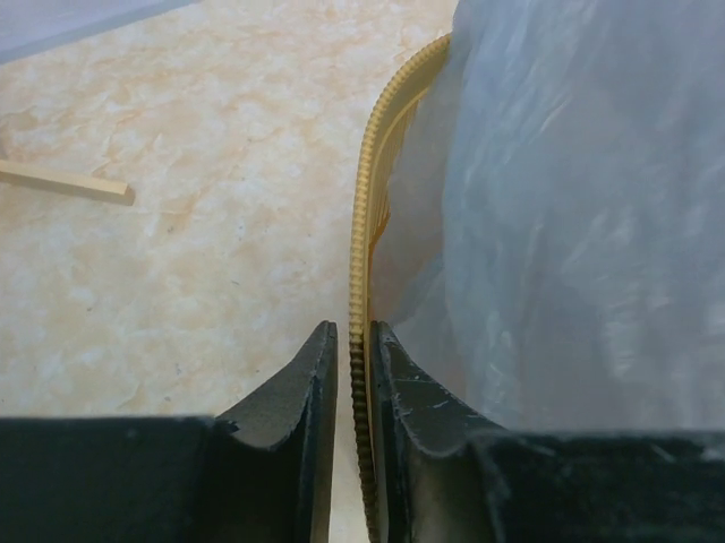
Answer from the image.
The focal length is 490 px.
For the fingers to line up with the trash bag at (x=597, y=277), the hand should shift 13.5cm right.
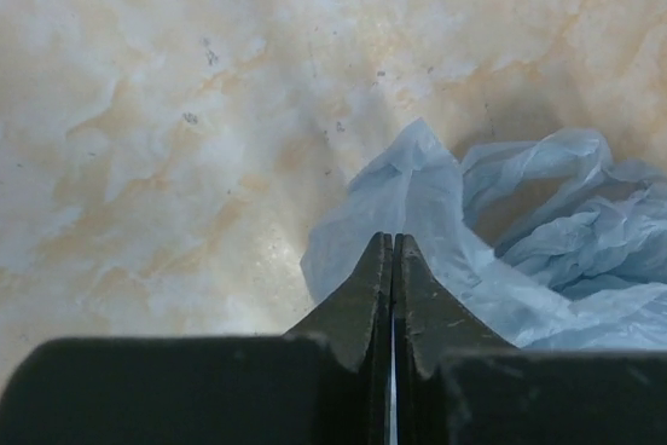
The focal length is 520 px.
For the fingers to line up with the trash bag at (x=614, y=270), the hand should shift 9.2cm right.
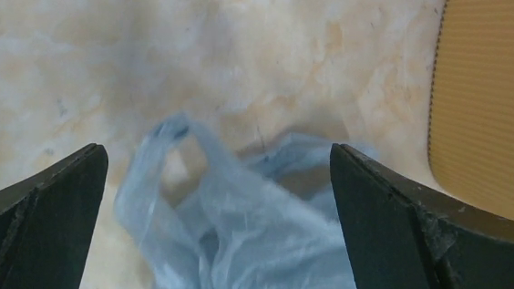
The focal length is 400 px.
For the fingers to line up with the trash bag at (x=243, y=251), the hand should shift 1.4cm right.
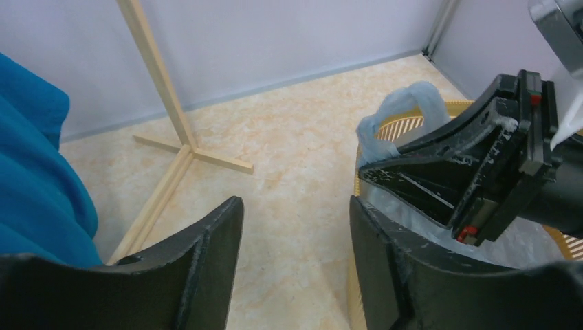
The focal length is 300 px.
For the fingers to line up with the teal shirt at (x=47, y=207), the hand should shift 27.7cm left.
